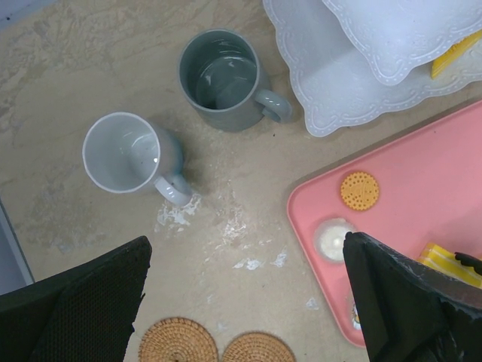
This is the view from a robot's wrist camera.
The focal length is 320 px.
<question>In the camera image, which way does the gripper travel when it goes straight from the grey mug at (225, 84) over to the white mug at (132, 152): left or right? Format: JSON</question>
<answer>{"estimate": "left"}</answer>
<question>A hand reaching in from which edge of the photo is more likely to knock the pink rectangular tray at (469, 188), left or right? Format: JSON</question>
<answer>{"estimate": "right"}</answer>
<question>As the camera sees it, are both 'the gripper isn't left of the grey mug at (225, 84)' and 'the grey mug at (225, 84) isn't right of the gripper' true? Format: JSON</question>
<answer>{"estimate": "yes"}</answer>
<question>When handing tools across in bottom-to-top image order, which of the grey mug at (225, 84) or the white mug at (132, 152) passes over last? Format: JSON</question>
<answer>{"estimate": "the grey mug"}</answer>
